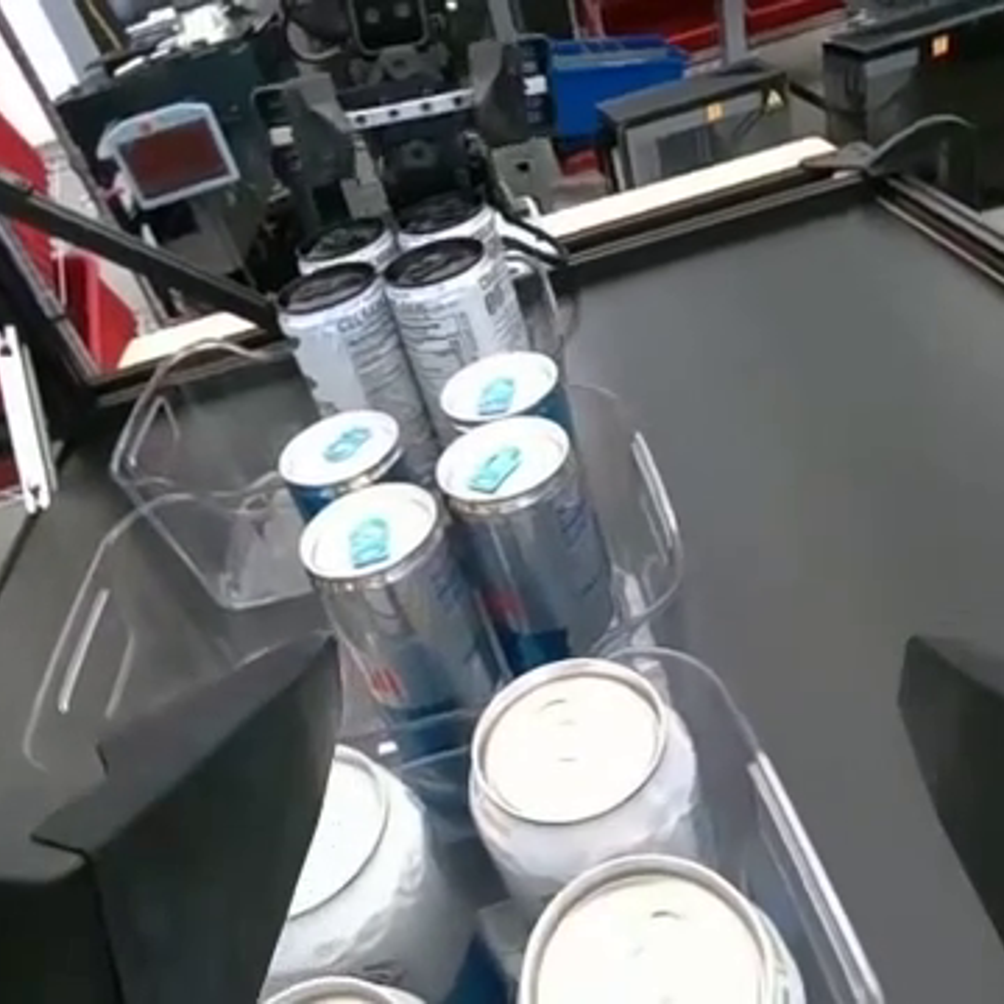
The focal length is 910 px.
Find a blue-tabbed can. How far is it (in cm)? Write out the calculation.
Position in the image: (347, 455)
Edges: (282, 482), (397, 437)
Size in pixels = sqrt((397 - 282)^2 + (482 - 437)^2) = 123 px
Physical size ≈ 5.0 cm
Distance from the camera = focal length * physical size / size in pixels = 910 * 5.0 / 123 = 37.0 cm
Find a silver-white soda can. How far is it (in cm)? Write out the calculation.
Position in the image: (651, 932)
Edges: (536, 930), (776, 930)
Size in pixels = 776 - 536 = 240 px
Physical size ≈ 5.4 cm
Distance from the camera = focal length * physical size / size in pixels = 910 * 5.4 / 240 = 20.5 cm
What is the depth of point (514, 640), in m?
0.361
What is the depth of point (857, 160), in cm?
80.8
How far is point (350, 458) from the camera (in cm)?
37.2
